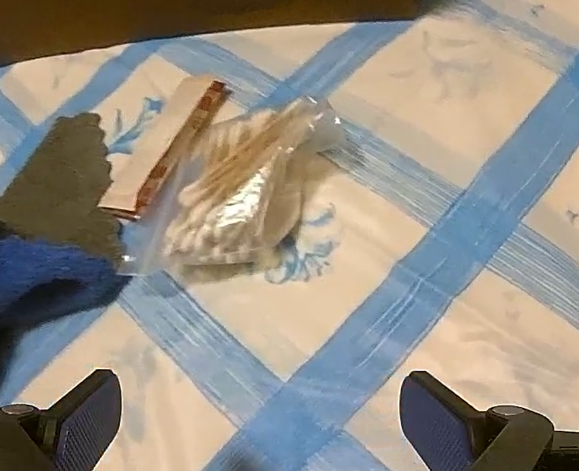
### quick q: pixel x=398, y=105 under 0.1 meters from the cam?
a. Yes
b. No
b.

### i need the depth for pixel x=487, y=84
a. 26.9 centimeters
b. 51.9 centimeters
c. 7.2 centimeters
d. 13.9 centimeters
a.

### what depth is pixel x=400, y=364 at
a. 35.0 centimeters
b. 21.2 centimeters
b.

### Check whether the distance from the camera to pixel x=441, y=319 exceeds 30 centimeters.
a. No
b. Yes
a.

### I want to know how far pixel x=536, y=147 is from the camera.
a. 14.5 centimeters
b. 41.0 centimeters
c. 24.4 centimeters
c.

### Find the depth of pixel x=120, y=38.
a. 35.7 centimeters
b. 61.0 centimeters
a.

